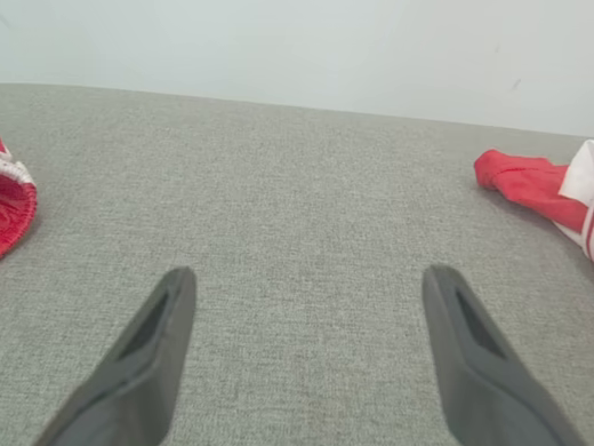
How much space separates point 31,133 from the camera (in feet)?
1.317

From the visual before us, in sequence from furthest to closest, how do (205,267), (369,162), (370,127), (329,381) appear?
1. (370,127)
2. (369,162)
3. (205,267)
4. (329,381)

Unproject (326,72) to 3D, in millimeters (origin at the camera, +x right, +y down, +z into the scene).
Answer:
(36, -176, 674)

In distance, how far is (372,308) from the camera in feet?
0.854

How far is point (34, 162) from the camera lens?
359 mm

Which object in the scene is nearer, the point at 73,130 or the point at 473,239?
the point at 473,239

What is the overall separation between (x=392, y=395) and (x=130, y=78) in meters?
0.569

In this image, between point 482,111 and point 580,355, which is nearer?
point 580,355

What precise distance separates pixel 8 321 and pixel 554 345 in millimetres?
245

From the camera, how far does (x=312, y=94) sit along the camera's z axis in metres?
0.684

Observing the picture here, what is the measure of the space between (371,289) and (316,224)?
6.0 cm

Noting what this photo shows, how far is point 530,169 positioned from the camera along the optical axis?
344 millimetres

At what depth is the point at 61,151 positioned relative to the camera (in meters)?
0.375

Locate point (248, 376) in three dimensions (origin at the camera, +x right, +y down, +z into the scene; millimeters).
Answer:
(-20, 64, 225)

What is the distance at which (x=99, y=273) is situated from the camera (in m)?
0.269

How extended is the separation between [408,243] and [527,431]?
0.784ft

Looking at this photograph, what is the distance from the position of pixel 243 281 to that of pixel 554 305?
0.503 feet

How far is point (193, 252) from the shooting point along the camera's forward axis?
0.938 ft

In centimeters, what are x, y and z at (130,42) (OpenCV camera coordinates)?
(-19.1, -20.7, 66.5)

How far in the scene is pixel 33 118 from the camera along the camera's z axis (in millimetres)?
425

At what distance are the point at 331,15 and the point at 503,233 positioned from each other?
0.410m

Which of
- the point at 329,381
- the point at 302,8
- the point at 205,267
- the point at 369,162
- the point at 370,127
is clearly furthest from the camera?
the point at 302,8

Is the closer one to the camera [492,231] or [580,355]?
[580,355]
